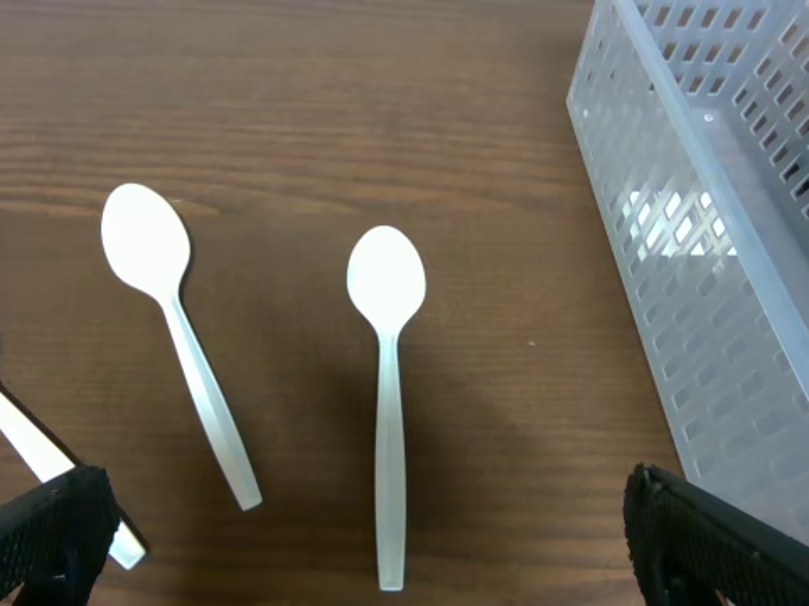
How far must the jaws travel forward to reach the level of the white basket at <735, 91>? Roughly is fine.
29 cm.
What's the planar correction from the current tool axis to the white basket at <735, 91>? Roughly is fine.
23 cm to the right, 4 cm up.
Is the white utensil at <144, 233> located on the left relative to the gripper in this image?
Yes.
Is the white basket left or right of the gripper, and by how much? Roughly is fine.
23 cm to the right.
